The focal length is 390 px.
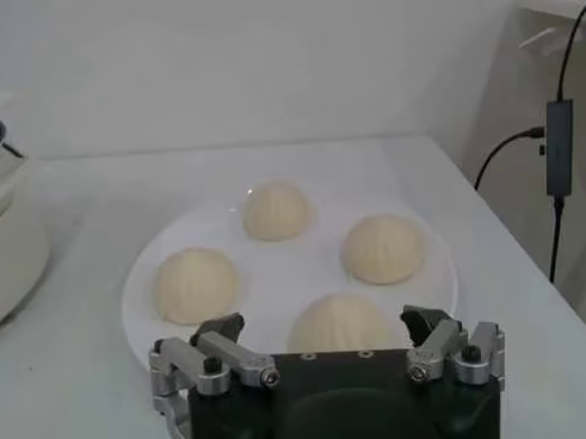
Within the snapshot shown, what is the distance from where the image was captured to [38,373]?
1.079 ft

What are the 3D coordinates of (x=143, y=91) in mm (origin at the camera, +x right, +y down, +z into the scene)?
(-244, -210, 652)

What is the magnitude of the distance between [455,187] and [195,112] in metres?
0.437

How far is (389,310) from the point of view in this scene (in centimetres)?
35.7

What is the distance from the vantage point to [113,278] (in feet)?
1.408

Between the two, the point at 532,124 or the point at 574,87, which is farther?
the point at 532,124

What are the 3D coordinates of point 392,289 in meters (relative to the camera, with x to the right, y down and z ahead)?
(0.097, 0.068, 0.381)

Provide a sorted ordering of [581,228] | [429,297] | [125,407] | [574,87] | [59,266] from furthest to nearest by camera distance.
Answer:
[581,228] > [574,87] > [59,266] > [429,297] > [125,407]

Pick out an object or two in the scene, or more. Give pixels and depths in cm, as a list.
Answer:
- plate (145, 277): 39.6 cm

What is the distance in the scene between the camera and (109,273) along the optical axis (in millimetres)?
438

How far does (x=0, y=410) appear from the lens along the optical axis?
0.991 feet

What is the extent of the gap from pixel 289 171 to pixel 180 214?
0.184 m

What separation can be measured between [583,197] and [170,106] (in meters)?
0.695

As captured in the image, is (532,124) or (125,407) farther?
(532,124)

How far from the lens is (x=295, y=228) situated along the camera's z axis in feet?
1.548

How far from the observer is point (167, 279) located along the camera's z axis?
376 millimetres

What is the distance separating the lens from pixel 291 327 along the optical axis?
1.140ft

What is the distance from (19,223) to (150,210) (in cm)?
16.6
